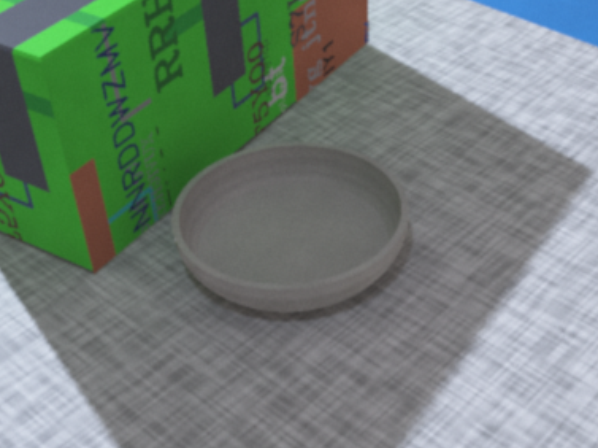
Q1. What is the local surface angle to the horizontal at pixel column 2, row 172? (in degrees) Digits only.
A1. 90

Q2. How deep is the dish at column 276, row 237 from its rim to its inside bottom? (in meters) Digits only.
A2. 0.011

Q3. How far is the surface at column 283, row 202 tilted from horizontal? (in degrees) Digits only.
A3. 0

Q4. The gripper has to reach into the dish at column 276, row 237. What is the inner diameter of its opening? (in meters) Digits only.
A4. 0.061

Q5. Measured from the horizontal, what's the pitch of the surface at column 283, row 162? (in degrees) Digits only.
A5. 75

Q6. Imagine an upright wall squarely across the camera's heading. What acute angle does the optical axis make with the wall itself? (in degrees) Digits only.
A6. 51

